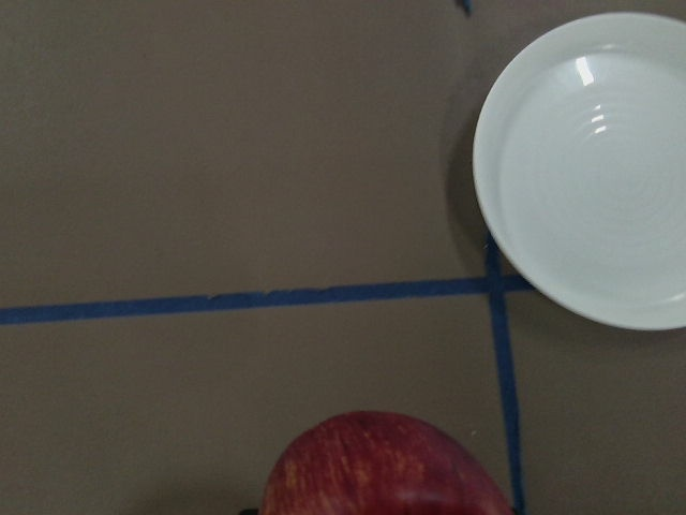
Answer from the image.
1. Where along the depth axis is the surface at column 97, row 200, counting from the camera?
299 millimetres
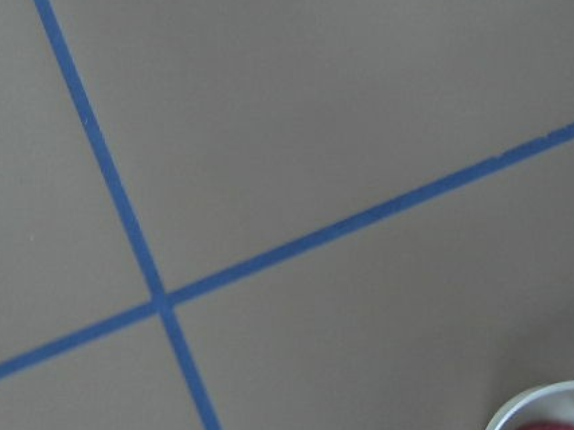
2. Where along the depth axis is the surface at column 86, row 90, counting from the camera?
415 millimetres
